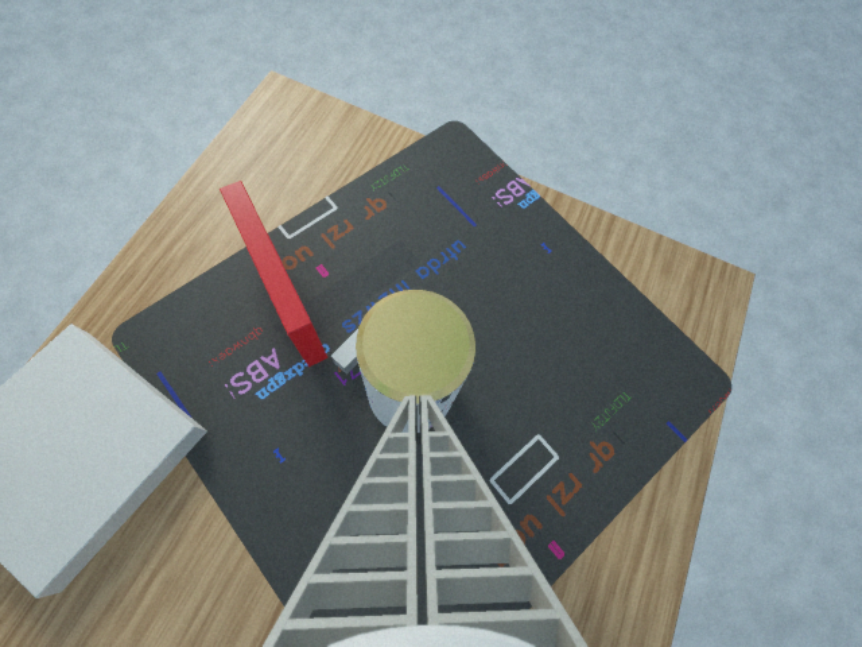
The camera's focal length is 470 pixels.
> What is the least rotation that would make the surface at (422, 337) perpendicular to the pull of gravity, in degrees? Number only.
0
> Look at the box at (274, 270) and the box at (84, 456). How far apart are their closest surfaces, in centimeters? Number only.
9
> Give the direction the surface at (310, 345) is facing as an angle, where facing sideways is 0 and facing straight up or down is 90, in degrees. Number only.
0
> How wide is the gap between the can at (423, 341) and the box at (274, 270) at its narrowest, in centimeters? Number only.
4
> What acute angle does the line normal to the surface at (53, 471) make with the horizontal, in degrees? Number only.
90
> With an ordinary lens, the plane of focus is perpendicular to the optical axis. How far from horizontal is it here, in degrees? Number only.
21
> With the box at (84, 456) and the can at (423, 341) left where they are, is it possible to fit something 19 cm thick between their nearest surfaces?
Nope
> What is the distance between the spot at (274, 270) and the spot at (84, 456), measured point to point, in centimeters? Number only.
18
